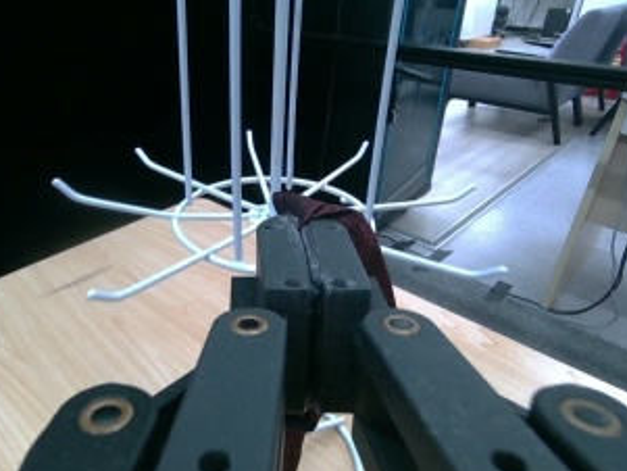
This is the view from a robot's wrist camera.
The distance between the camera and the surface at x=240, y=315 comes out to 7.4 cm.
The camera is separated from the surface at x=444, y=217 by 208.9 cm.
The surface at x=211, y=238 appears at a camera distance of 58.9 cm.
